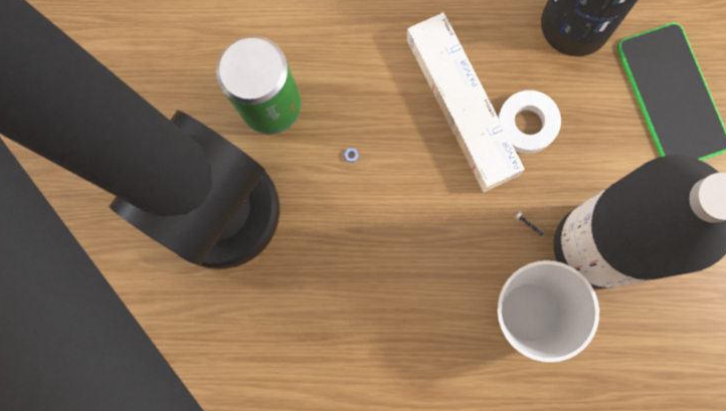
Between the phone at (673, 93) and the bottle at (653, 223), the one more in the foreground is the bottle.
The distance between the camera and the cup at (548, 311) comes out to 793mm.
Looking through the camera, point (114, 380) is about 267mm away.
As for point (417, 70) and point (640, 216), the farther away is point (417, 70).
